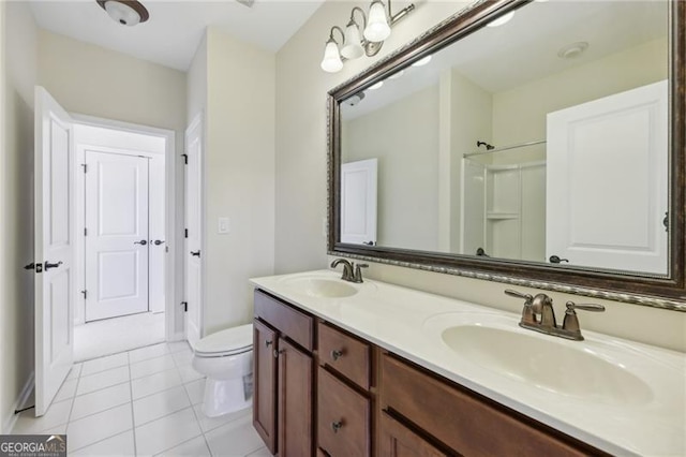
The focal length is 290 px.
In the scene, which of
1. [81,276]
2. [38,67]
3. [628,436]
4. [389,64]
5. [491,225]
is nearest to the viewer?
[628,436]

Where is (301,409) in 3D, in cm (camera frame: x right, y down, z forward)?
(-16, 72, 117)

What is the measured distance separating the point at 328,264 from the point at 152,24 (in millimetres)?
2200

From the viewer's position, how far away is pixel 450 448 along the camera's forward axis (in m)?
0.65

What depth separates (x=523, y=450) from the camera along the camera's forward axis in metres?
0.54

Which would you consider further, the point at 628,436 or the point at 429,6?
the point at 429,6

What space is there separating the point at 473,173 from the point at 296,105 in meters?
1.55

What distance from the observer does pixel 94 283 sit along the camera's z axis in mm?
3430

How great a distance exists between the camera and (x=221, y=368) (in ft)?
5.83

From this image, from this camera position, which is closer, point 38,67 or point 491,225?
point 491,225

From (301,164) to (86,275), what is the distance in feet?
10.1

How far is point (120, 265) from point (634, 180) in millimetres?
4548

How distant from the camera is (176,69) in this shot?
2838mm

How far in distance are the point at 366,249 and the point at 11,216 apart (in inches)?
81.2

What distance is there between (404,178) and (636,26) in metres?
0.90

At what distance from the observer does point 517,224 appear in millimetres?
1073

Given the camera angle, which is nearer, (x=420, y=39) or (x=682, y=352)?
(x=682, y=352)

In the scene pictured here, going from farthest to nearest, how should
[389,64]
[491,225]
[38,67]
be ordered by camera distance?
1. [38,67]
2. [389,64]
3. [491,225]

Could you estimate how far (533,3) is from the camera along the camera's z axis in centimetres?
101

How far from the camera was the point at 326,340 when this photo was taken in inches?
41.0

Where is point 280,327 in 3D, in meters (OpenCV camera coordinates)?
(-0.28, 0.44, 1.32)

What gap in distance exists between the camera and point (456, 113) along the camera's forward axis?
1.29 metres

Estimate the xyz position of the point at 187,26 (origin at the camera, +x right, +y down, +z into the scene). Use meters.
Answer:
(-1.17, -1.51, 2.19)
